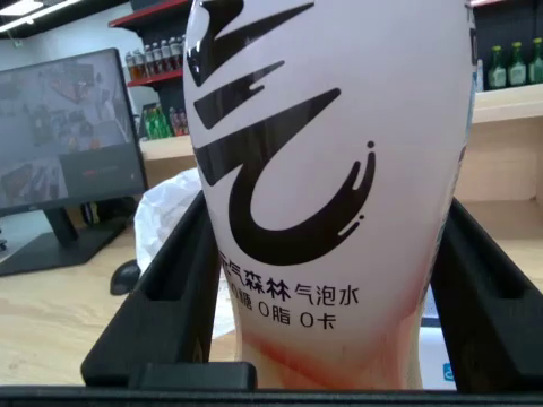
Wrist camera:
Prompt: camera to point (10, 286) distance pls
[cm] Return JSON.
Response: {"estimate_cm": 74.9}

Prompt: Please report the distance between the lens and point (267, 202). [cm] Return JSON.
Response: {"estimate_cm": 7.5}

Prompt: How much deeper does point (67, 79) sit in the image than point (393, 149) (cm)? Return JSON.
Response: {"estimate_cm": 68.8}

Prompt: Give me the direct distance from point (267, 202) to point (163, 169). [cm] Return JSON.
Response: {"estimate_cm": 81.2}

